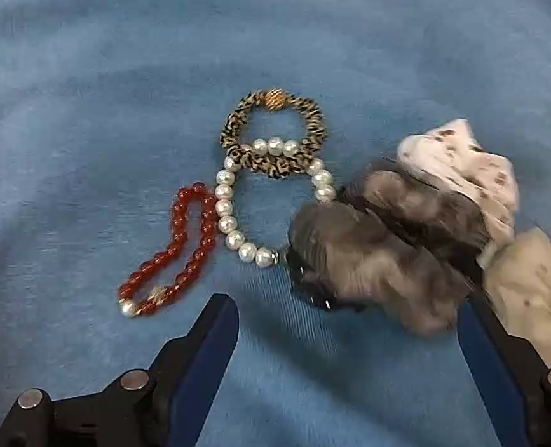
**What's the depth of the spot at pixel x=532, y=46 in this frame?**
13.8 inches.

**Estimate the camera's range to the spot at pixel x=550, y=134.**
Close to 11.2 inches.

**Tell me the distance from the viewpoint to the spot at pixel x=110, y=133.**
Maybe 7.9 inches.

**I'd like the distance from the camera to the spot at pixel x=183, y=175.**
The depth is 8.1 inches.

